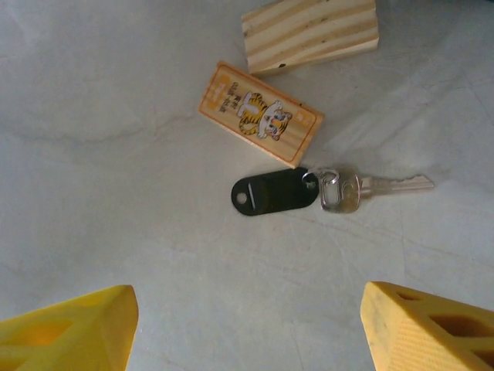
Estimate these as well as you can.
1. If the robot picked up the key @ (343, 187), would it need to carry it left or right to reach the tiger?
Left.
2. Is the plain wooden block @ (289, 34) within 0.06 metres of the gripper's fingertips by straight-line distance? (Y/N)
N.
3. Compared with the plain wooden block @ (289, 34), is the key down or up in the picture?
Down.
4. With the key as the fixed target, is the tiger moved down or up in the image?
Down.
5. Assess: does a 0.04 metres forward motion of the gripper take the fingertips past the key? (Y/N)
N.
